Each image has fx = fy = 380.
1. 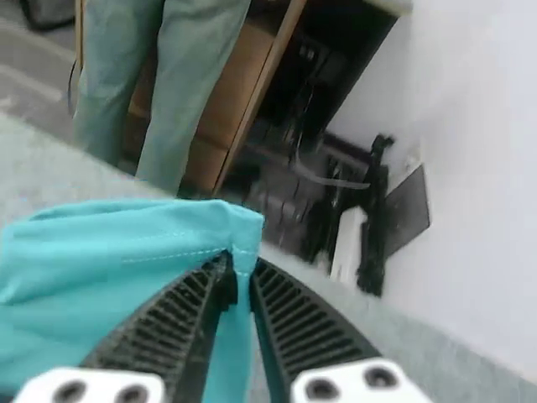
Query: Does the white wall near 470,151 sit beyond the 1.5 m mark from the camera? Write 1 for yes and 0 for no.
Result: 0
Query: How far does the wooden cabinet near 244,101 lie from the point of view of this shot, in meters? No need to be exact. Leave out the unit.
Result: 1.07
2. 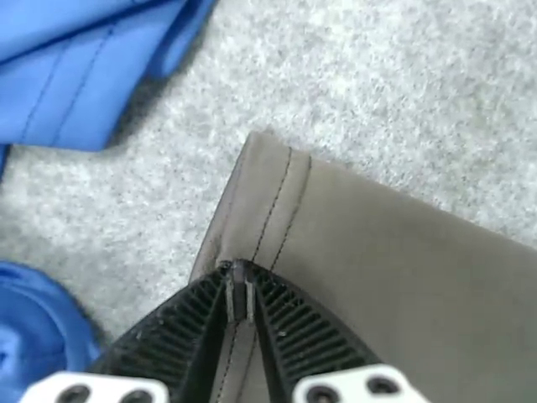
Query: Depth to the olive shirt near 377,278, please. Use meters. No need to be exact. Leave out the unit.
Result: 0.13
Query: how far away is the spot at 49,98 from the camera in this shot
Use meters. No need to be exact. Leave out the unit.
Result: 0.10
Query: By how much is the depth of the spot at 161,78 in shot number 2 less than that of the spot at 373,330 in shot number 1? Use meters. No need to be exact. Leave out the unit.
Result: 0.26
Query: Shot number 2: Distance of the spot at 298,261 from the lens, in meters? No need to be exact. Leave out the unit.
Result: 0.12
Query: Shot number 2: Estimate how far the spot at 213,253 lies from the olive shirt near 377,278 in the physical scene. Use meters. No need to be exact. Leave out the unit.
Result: 0.05
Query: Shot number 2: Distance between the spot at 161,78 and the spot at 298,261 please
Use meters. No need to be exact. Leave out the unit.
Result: 0.07
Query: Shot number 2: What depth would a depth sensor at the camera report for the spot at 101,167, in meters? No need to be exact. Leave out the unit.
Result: 0.12
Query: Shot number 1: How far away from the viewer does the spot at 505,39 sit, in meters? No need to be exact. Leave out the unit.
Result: 1.08
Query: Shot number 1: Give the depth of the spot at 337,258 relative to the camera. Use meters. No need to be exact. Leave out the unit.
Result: 1.20
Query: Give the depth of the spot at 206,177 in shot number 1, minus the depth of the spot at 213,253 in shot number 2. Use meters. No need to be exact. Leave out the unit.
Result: 1.16
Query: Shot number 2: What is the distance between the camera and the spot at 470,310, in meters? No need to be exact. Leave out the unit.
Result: 0.13
